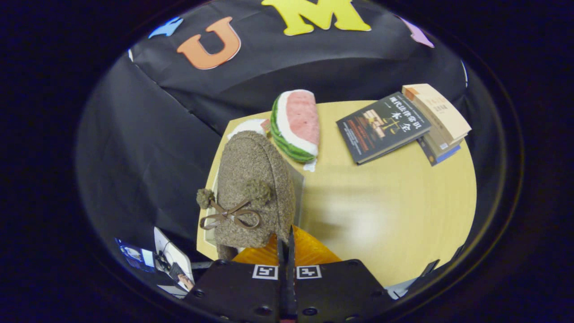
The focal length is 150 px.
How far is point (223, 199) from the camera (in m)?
0.123
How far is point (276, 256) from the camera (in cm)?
8.4
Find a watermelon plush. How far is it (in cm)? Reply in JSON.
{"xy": [293, 113], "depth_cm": 39.9}
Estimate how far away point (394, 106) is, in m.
0.319
